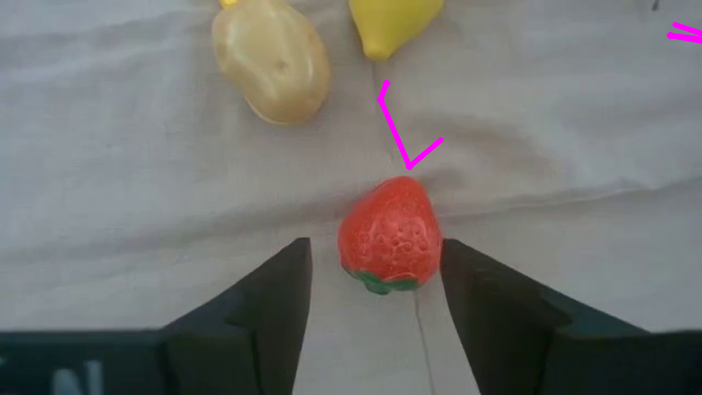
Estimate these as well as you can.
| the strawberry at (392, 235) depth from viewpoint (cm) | 14 |
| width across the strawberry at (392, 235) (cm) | 4 |
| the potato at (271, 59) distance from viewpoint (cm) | 14 |
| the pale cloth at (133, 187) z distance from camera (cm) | 18 |
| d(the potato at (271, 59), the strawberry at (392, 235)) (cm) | 9 |
